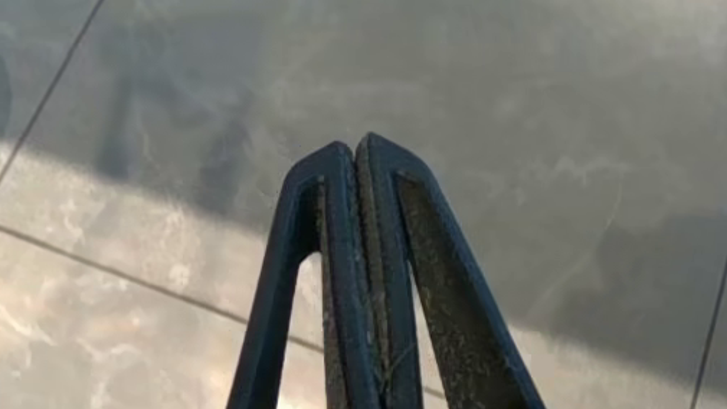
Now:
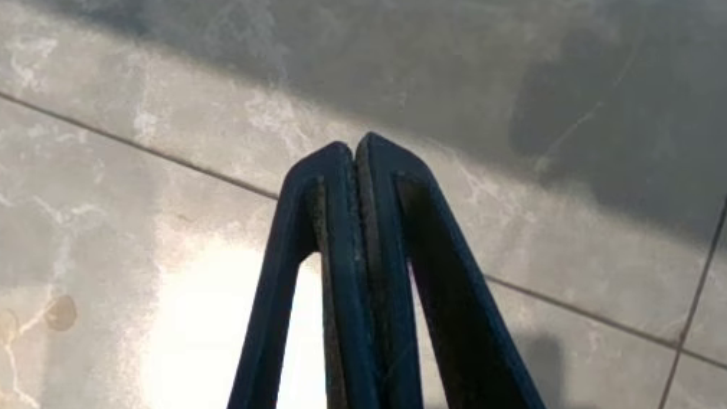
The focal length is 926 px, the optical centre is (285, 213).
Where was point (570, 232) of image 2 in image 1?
[565, 372]
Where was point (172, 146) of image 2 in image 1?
[202, 294]
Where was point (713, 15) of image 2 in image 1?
[681, 181]
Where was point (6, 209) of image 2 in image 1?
[51, 348]
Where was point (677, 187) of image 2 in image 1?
[660, 331]
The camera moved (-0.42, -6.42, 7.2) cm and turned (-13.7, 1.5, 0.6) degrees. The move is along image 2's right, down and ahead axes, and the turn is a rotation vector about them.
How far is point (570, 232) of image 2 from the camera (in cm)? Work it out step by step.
Same point in image 1: (565, 372)
Lens distortion: small
With the camera's turn undone = (565, 372) rotated by (13.7, -1.5, -0.6) degrees = (536, 146)
Parallax in y = 146 - 232 = -86 px
Pixels from centre = 146 - 213 = -67 px
Depth = (focal length × move down - pixels from centre × move ahead) / parallax = (926 × (-6.42) - (-67) × 7.2) / (-86) = (-5944.92 - (-482.4)) / (-86) = -5462.52 / (-86) = 63.5 cm
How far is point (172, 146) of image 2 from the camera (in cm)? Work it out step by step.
Same point in image 1: (202, 294)
Lens distortion: small
With the camera's turn undone = (202, 294) rotated by (13.7, -1.5, -0.6) degrees = (176, 72)
Parallax in y = 72 - 146 = -74 px
Pixels from centre = 72 - 213 = -141 px
Depth = (focal length × move down - pixels from centre × move ahead) / parallax = (926 × (-6.42) - (-141) × 7.2) / (-74) = (-5944.92 - (-1015.2)) / (-74) = -4929.72 / (-74) = 66.6 cm
